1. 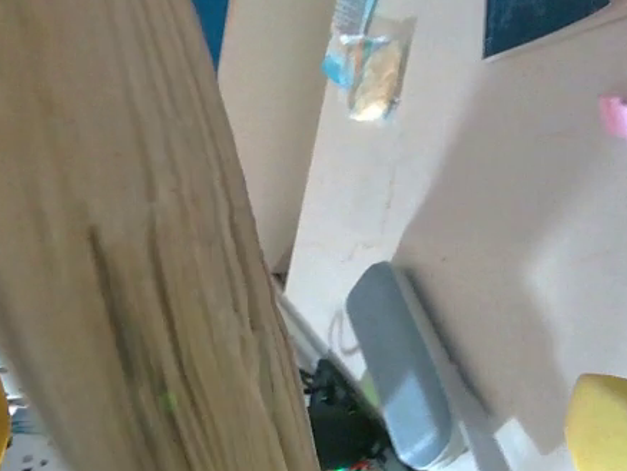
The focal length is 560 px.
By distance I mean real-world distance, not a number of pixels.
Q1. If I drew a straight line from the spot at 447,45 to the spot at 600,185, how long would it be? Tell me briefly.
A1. Approximately 8.2 inches.

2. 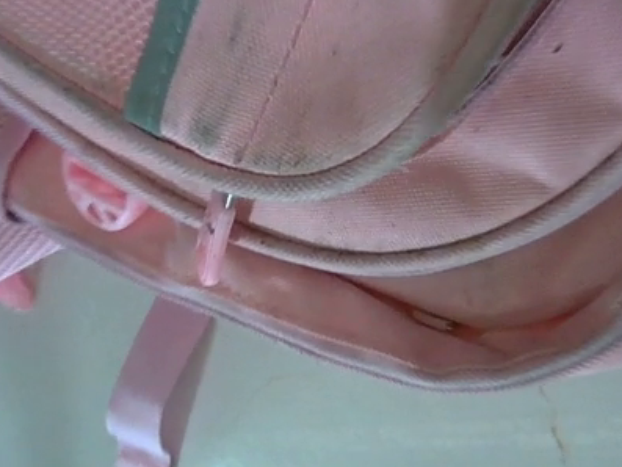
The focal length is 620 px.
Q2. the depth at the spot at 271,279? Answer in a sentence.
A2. Its depth is about 6.4 inches.

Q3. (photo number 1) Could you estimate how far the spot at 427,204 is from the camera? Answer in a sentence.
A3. I'd estimate 20.4 inches.

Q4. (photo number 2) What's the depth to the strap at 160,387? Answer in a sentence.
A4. That's 9.8 inches.

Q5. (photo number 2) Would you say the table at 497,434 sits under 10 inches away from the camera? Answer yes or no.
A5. Yes

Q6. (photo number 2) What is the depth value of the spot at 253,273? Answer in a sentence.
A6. Its depth is about 6.4 inches.

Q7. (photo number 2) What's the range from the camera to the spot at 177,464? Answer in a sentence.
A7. I'd estimate 10.0 inches.

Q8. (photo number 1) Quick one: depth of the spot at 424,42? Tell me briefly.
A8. 21.1 inches.

